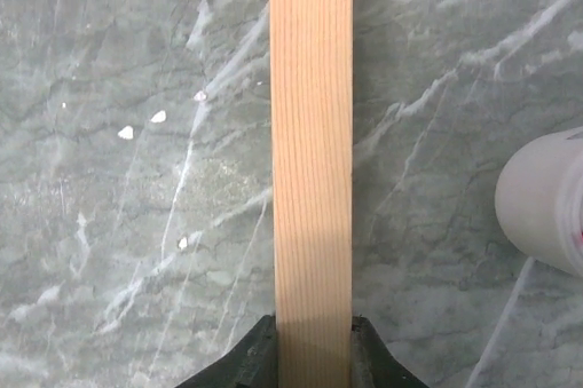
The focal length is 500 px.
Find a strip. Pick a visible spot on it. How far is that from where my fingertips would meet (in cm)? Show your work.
Where the fingertips would meet: pixel (315, 329), depth ≈ 14.9 cm
Strip: pixel (309, 17), depth ≈ 11.9 cm
Ahead = object depth - fingertip depth = 11.9 - 14.9 = -3.0 cm
Right of the fingertips ≈ 0.0 cm
Down from the fingertips ≈ -7.9 cm
Straight-line distance = sqrt(ahead^2 + right^2 + down^2) = sqrt((-3.0)^2 + 0.0^2 + (-7.9)^2) = 8.5 cm
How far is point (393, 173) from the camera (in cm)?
14.5
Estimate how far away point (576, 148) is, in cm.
11.4
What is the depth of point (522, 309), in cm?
15.2
